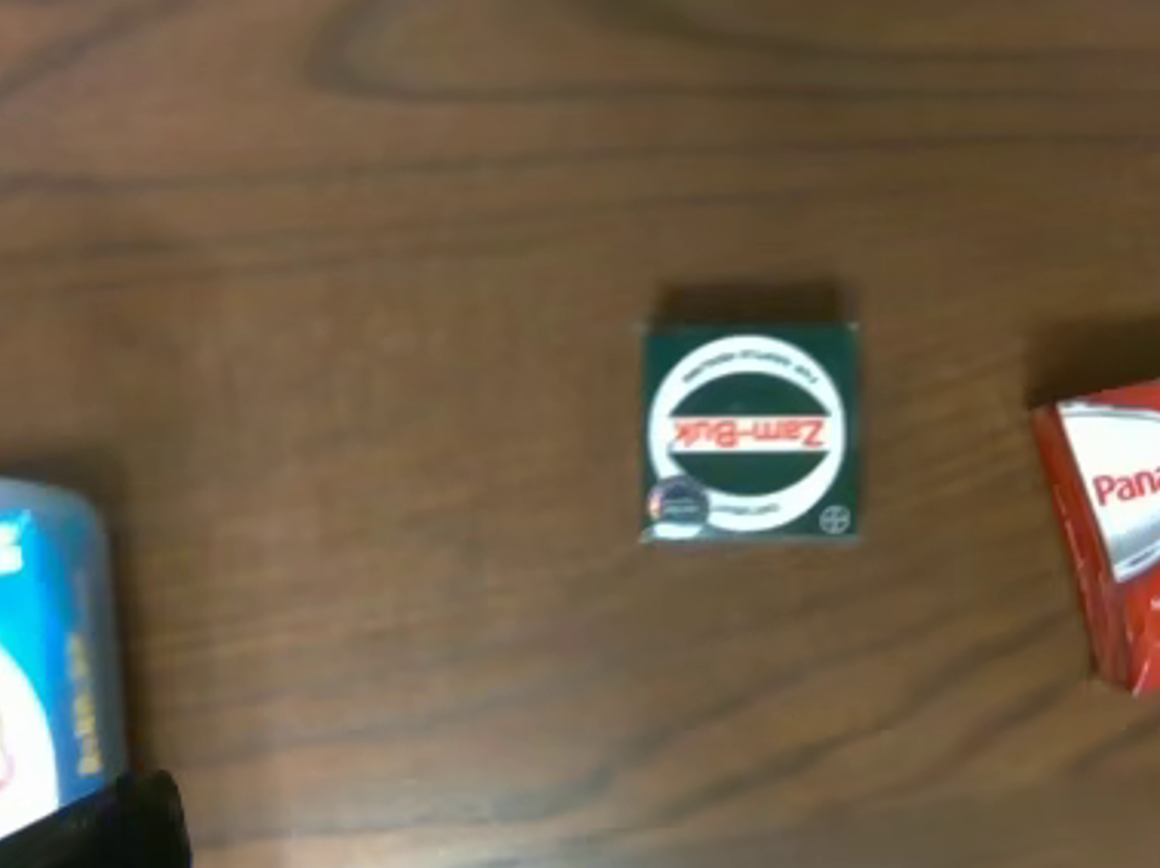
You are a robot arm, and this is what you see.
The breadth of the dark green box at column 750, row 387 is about 0.061 m.
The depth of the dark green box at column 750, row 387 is 0.285 m.
